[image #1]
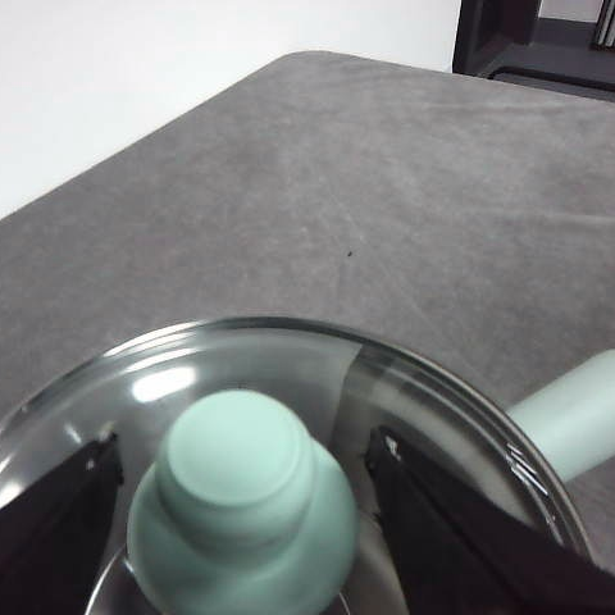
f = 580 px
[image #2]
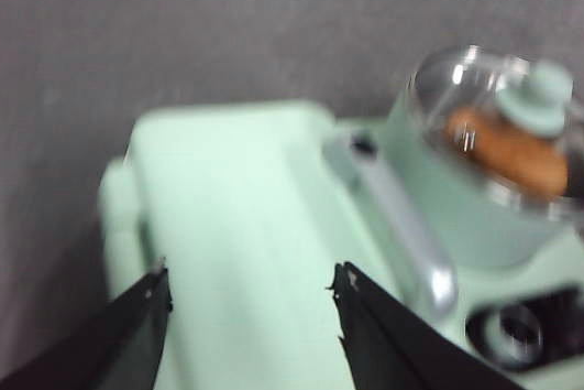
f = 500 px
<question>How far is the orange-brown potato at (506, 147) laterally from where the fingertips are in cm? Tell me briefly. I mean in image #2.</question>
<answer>It comes to 17.1 centimetres to the right.</answer>
